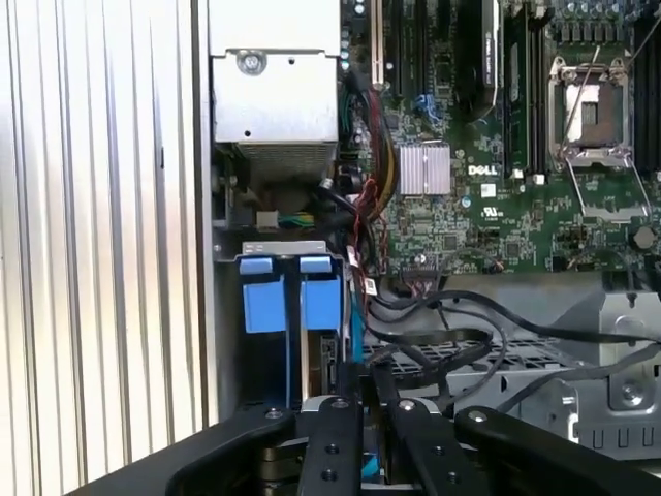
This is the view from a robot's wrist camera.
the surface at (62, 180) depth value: 34.6 cm.
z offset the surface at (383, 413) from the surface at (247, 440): 2.2 cm.
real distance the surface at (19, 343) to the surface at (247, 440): 35.4 cm.
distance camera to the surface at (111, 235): 35.1 cm.
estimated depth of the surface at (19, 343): 34.5 cm.
